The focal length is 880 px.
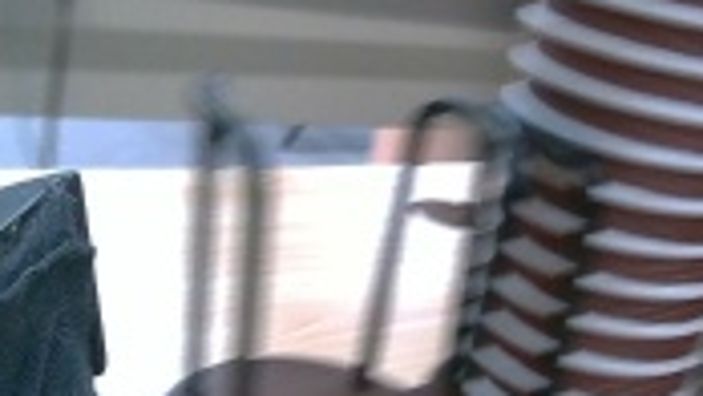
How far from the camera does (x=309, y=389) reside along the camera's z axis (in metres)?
0.326

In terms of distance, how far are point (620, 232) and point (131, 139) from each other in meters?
2.233

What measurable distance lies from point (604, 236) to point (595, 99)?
4.2cm

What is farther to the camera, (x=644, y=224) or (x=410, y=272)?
(x=410, y=272)

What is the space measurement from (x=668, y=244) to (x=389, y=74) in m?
1.612

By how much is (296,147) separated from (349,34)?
96.0 centimetres

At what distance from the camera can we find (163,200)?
502mm

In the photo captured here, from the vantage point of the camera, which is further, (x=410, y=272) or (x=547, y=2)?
(x=410, y=272)

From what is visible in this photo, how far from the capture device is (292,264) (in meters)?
0.451

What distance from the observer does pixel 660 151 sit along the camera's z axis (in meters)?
0.248

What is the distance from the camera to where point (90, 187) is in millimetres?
503

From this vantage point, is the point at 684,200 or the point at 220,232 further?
the point at 220,232

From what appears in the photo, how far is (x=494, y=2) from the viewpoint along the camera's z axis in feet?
6.198

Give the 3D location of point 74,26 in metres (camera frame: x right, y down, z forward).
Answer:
(-0.463, -0.291, 1.533)

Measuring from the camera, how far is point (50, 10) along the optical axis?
1493 mm

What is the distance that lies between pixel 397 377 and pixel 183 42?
1.349 meters

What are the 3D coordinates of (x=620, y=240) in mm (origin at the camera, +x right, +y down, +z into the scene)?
(81, 13, 258)

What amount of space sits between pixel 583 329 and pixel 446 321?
15.2 cm

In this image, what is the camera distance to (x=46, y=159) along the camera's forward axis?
157.9 cm

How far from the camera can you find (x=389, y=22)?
179.5 centimetres

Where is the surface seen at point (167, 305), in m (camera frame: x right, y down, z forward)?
(-0.079, 0.047, 0.392)
